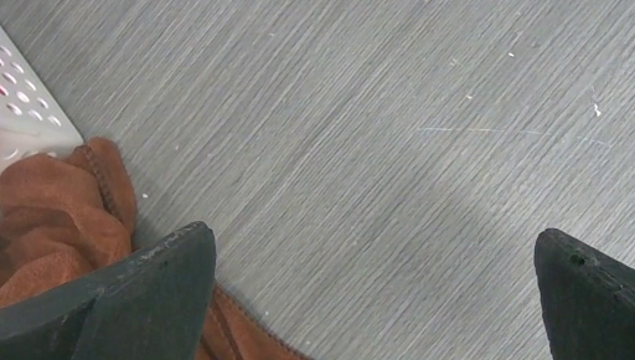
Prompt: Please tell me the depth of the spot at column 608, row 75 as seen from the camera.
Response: ~28 cm

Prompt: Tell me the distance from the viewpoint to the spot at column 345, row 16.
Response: ~33 cm

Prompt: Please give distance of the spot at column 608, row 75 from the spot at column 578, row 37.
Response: ~3 cm

